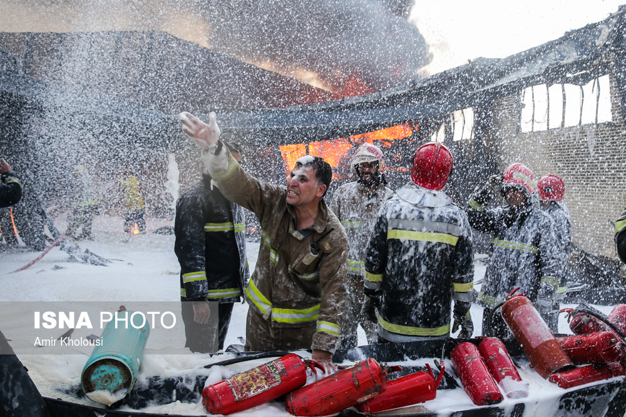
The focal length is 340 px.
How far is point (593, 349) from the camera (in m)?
1.910
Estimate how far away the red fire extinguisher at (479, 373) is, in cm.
175.0
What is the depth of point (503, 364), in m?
1.825
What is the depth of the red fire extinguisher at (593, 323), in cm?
224.6
